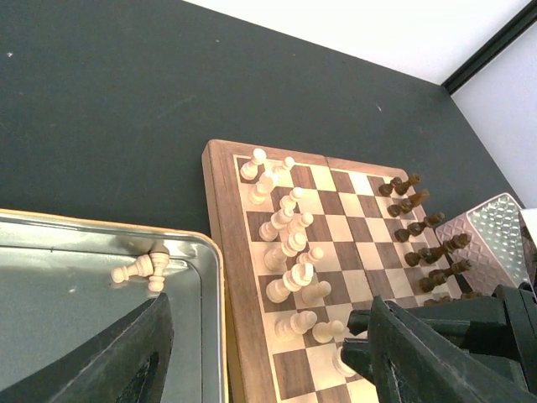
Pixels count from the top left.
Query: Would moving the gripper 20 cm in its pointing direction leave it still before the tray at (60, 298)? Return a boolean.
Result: False
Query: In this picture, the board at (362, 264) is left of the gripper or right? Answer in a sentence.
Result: The answer is right.
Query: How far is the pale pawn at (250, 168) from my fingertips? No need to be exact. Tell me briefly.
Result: Around 23 cm, I'd say.
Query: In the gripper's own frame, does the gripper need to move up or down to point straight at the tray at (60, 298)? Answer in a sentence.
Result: In the tool frame, the vertical direction toward the tray at (60, 298) is down.
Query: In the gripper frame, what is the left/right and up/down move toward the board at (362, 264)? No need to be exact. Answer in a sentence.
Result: It's 9 cm right and 13 cm down in the gripper's frame.
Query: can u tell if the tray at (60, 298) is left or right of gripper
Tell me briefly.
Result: Hmm, left.
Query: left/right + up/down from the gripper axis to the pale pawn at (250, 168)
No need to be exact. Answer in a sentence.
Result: Shift 2 cm left and 3 cm down.
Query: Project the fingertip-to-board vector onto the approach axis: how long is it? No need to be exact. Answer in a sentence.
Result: That'd be 20 cm.
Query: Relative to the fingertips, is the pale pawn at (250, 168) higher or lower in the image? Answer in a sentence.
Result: The pale pawn at (250, 168) is higher in the image.
